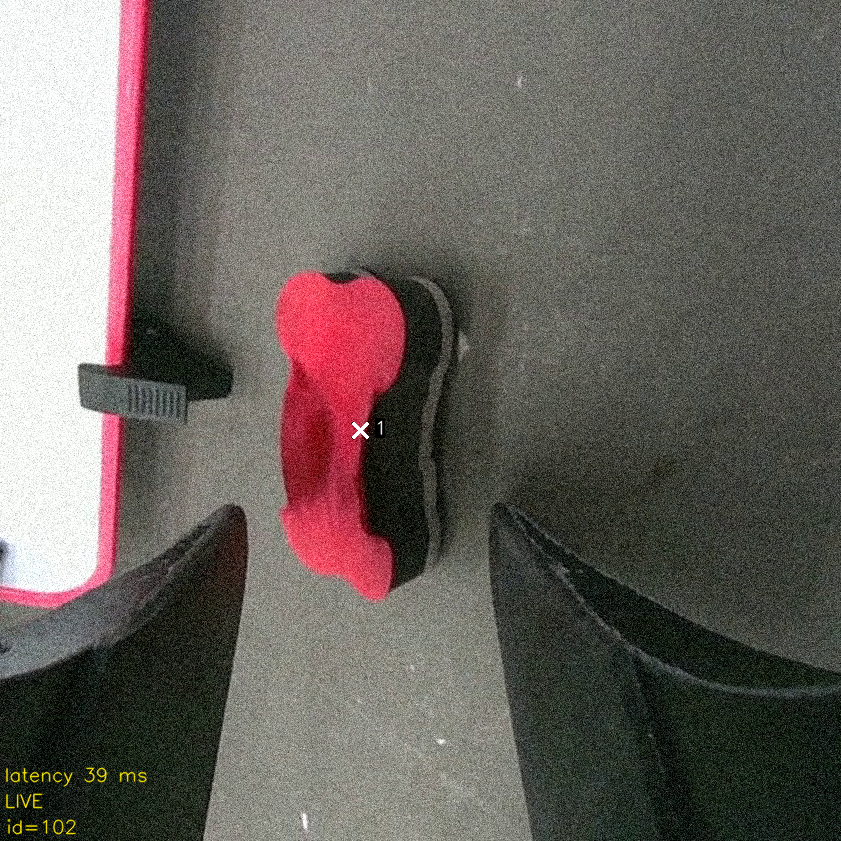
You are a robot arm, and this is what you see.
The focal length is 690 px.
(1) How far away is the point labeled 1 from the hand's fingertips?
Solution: around 2.0cm
